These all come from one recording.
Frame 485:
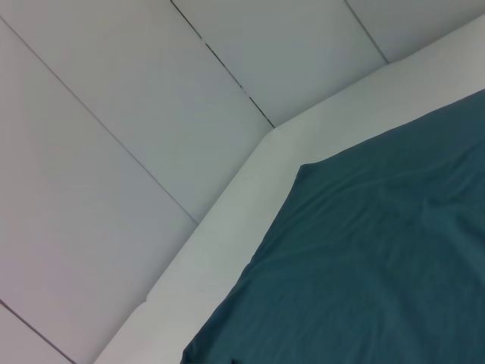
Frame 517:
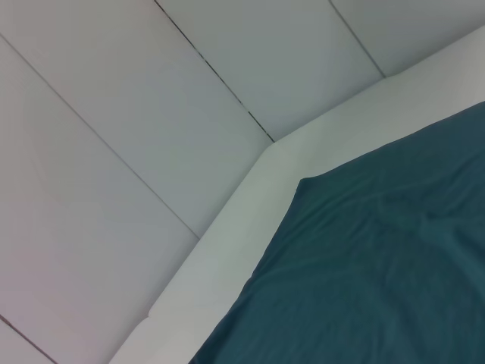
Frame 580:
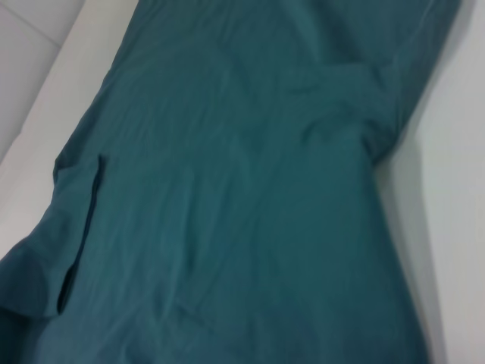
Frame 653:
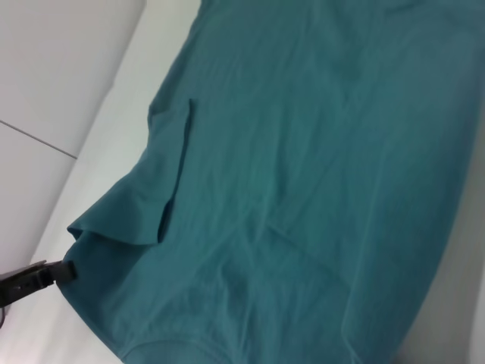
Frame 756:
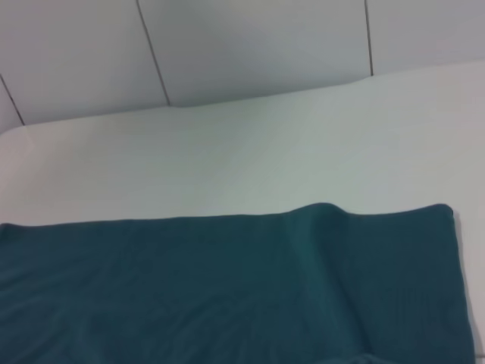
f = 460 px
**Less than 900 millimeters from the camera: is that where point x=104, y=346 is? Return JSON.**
{"value": true}

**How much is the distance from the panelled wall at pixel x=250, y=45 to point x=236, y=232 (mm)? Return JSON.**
{"value_mm": 460}

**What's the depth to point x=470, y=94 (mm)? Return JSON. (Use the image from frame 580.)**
{"value_mm": 257}

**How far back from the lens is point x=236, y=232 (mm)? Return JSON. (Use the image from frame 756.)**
{"value_mm": 470}

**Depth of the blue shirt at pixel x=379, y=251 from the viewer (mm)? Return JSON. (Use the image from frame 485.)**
{"value_mm": 487}

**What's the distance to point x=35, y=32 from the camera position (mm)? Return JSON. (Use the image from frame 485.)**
{"value_mm": 882}

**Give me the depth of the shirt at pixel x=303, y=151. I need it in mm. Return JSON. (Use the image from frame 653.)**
{"value_mm": 361}

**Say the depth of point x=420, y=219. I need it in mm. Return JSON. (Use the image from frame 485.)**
{"value_mm": 480}

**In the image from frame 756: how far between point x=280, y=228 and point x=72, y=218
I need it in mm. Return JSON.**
{"value_mm": 285}

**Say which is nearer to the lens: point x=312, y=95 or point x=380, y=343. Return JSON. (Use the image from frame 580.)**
{"value": "point x=380, y=343"}

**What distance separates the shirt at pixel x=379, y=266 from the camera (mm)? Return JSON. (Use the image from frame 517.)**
{"value_mm": 488}

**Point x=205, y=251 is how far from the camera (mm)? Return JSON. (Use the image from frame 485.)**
{"value_mm": 869}

